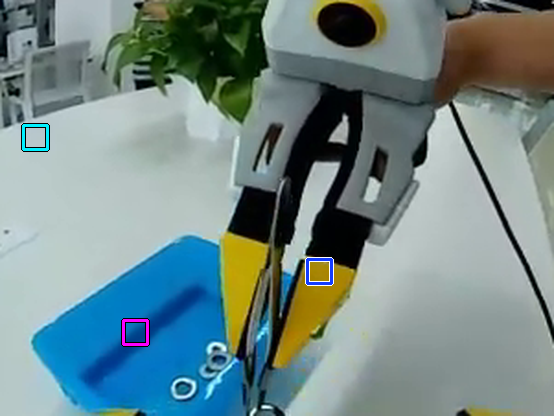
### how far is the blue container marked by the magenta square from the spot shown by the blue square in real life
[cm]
Looks like 20.0 centimeters.

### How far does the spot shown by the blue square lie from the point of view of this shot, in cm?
Roughly 14.7 centimeters from the viewpoint.

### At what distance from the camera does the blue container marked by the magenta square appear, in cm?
It's about 28.2 centimeters away.

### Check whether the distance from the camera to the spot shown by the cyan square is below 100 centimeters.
Yes

